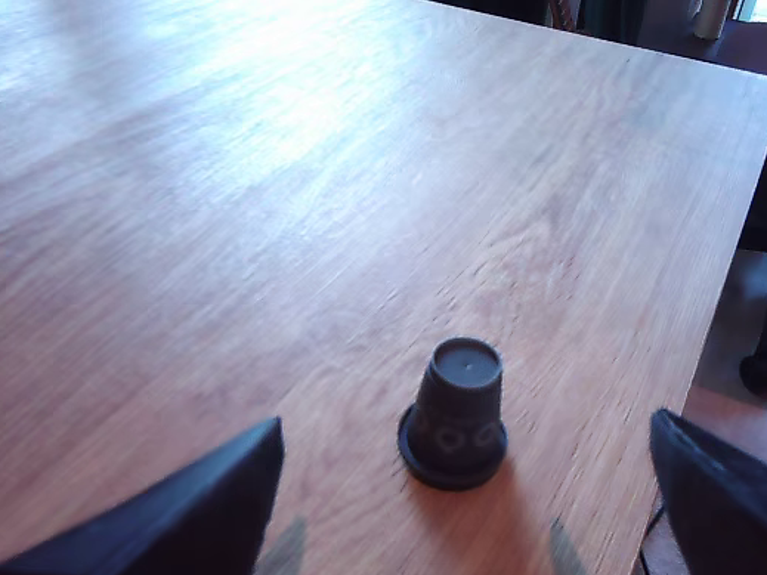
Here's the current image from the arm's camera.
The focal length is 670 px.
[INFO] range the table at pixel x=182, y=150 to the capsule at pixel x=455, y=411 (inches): 9.9
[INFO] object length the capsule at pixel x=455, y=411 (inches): 1.9
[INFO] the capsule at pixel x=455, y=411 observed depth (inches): 7.8
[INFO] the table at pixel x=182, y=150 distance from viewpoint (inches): 14.6
